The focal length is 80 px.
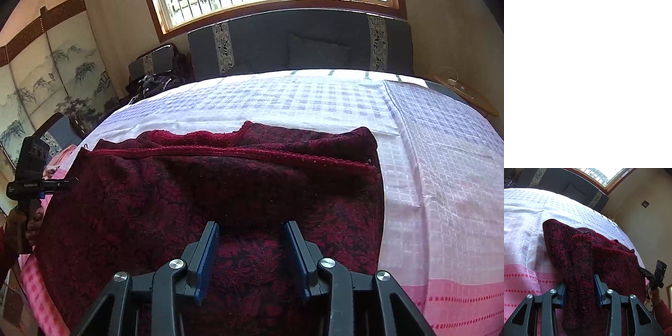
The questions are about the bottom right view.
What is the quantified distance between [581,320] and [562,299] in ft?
0.145

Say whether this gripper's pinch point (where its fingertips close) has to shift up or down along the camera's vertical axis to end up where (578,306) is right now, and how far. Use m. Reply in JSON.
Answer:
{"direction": "down", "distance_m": 0.026}

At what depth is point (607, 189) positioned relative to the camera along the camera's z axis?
1.280 meters

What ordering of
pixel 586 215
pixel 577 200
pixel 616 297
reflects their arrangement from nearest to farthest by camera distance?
pixel 616 297 < pixel 586 215 < pixel 577 200

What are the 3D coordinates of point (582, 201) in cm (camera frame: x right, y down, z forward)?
(-5.9, -77.1, 104.1)

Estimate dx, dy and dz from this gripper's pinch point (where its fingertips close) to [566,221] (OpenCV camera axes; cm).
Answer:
(-5.2, -13.7, 10.3)

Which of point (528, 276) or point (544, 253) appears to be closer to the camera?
point (528, 276)

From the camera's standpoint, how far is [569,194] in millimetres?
858

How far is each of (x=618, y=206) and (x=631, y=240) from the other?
0.900 meters

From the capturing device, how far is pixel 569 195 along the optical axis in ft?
2.868

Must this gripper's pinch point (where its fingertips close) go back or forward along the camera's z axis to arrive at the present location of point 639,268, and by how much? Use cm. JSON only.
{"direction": "forward", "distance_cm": 16.7}

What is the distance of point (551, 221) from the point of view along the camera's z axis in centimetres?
11.1

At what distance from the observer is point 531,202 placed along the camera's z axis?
0.585 ft

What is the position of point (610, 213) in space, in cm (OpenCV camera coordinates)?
(59.2, -96.2, 179.8)

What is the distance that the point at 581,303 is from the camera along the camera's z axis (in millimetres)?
80

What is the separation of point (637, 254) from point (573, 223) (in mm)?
675

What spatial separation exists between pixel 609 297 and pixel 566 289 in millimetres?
51

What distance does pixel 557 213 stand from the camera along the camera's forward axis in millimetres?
228

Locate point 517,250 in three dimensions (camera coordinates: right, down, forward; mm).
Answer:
(-98, -3, 80)

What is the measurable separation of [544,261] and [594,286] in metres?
0.083

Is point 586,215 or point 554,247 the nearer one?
point 554,247

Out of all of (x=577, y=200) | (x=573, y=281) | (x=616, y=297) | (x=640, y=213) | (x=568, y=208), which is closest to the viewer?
(x=616, y=297)

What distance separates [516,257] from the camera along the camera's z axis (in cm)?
7.4

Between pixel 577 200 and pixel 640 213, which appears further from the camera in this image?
pixel 640 213

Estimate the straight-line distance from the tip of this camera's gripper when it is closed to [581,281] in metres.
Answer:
0.042

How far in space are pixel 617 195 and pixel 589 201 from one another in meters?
0.852

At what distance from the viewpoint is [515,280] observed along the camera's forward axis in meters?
0.059
